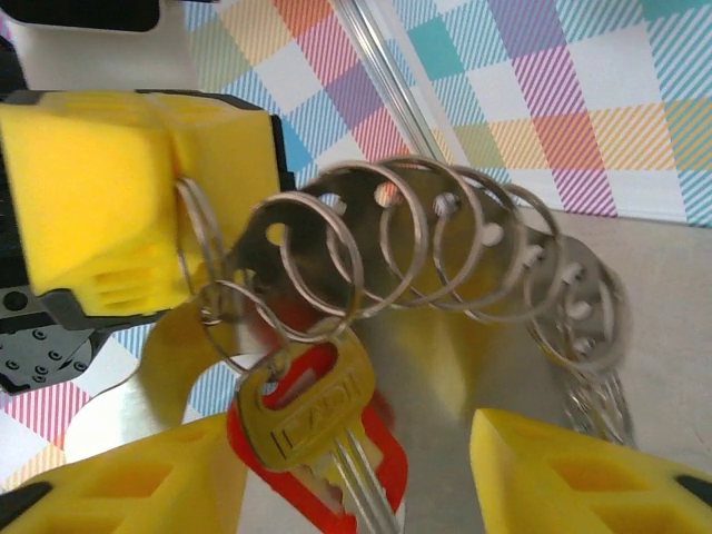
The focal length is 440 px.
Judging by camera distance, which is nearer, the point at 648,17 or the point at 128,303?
the point at 128,303

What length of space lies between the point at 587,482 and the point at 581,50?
562 mm

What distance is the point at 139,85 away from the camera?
13.8 cm

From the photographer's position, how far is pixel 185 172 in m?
0.07

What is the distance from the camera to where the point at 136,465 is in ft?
0.24

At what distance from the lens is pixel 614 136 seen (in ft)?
1.77

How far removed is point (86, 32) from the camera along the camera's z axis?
0.411 ft

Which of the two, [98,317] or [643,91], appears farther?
[643,91]

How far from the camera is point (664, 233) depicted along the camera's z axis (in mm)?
547

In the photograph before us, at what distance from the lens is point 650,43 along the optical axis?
44.0 centimetres

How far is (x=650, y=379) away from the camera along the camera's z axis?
419 millimetres

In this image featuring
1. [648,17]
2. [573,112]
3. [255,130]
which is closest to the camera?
[255,130]

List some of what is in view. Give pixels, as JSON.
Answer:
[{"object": "small red-headed metal key", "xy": [393, 465]}]

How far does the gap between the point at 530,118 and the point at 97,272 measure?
2.175 ft

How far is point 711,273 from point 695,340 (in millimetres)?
97

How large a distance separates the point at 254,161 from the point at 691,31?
1.672ft

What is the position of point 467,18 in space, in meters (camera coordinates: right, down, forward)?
(0.159, -0.341, 0.591)

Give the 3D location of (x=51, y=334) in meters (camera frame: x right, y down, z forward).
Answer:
(-0.142, 0.031, 0.206)
